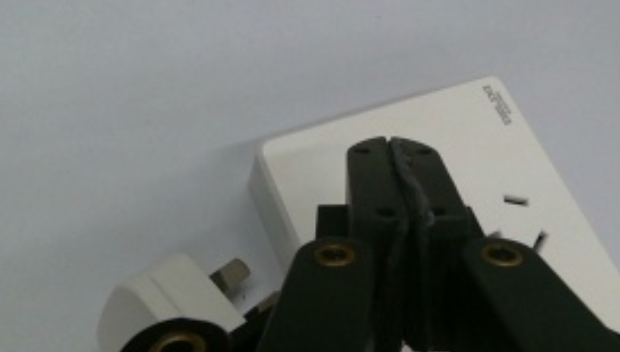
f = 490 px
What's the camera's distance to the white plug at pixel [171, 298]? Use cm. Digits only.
10.4
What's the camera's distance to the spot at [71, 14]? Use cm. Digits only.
17.1
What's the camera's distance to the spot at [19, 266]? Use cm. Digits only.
13.6
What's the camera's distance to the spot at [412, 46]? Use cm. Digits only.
18.8
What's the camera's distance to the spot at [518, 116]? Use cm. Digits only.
15.0
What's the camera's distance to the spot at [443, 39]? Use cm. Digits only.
19.2
